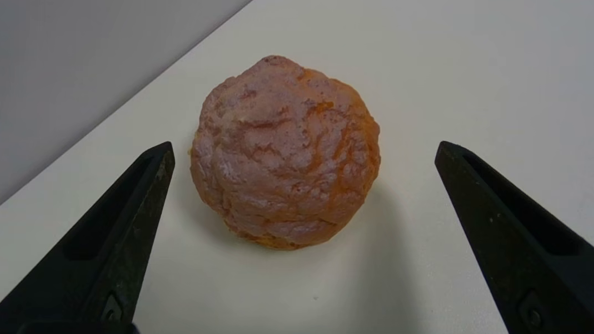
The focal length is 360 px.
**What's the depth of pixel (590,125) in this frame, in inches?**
7.1 in

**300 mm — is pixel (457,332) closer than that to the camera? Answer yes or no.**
yes

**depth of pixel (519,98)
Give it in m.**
0.189 m

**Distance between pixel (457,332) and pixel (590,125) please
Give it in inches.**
4.8 in

